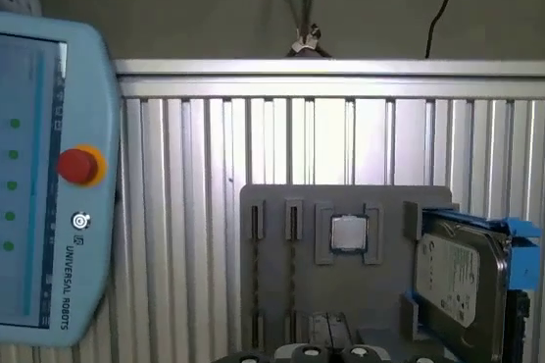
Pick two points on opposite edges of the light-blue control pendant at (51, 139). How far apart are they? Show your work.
Actual span: about 29.1 cm
Opposite edges: (51, 19), (51, 345)
Apparent span = 345 - 19 = 326 px
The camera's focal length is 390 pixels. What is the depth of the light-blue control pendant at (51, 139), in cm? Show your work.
Depth = focal length * actual span / apparent span = 390 * 29.1 / 326 = 34.8 cm
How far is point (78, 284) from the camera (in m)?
0.351
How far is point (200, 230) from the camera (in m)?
0.381
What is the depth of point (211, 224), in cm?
38.2
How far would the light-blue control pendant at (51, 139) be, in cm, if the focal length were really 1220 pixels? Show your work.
Depth = focal length * actual span / apparent span = 1220 * 29.1 / 326 = 108.9 cm
